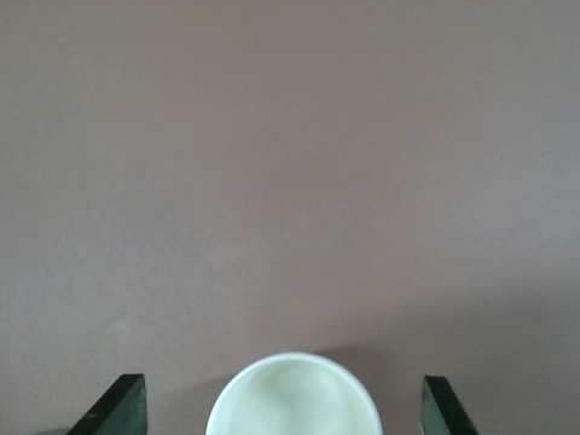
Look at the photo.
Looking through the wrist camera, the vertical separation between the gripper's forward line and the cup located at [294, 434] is 2.9 inches down.
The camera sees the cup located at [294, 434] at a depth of 11.0 inches.
